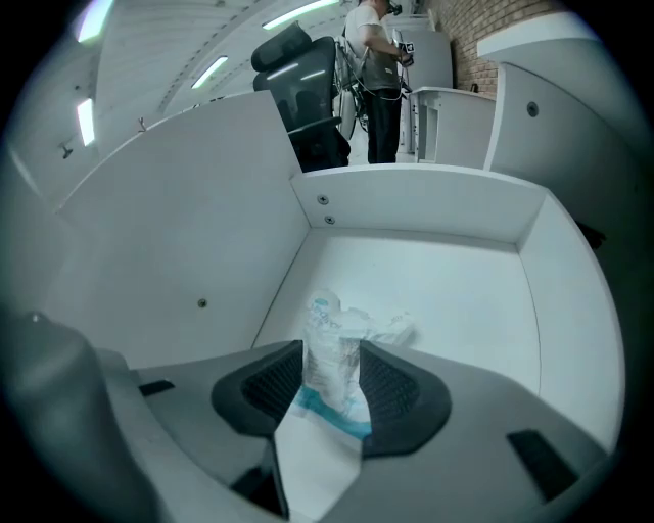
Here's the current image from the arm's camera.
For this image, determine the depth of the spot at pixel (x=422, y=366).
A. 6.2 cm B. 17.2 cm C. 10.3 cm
A. 6.2 cm
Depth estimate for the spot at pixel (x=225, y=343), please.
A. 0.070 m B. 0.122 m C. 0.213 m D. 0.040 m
B. 0.122 m
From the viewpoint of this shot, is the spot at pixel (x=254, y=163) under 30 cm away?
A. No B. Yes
B. Yes
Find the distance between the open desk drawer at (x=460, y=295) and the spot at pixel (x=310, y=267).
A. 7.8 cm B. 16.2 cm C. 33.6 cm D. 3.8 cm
B. 16.2 cm
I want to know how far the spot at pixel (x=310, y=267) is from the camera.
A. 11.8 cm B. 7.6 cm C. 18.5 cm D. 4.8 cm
C. 18.5 cm
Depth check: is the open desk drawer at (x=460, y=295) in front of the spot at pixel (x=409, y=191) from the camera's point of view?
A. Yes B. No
A. Yes
